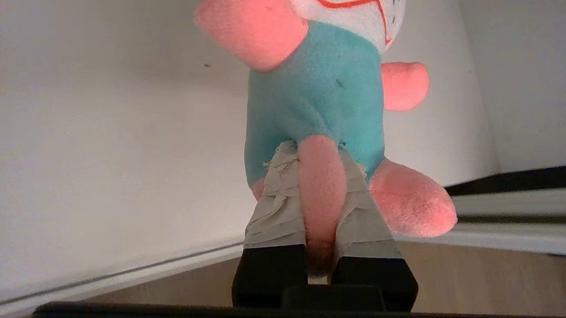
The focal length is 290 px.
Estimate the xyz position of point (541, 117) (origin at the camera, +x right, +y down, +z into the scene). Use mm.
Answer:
(400, -69, 441)

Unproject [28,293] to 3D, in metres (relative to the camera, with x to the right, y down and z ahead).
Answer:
(-0.176, 0.091, 0.198)

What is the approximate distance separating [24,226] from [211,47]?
0.730ft

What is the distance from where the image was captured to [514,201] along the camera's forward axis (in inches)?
16.85

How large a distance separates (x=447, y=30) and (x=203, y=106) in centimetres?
47.7

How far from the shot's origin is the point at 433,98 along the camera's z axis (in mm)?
471

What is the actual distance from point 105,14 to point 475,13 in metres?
0.584

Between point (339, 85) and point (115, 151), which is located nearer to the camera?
point (339, 85)

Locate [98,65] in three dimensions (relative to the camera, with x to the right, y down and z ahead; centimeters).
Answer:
(-16.0, -8.4, 24.9)

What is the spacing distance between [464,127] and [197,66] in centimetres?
44.9

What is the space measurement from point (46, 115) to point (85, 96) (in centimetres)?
3.1

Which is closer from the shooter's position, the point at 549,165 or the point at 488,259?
the point at 549,165

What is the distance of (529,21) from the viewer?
1.463ft

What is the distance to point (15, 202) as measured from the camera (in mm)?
204

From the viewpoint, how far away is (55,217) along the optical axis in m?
0.212

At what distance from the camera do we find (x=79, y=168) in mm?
225

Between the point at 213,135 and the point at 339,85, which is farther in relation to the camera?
the point at 213,135

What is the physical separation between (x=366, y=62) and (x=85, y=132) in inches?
8.79

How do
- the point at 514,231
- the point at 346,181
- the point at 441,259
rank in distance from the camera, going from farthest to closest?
the point at 441,259
the point at 514,231
the point at 346,181

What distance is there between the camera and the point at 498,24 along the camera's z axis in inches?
19.05

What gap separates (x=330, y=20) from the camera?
13.1 cm

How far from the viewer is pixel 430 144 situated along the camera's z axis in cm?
43.9

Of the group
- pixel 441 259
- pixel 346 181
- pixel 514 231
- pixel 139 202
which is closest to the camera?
pixel 346 181
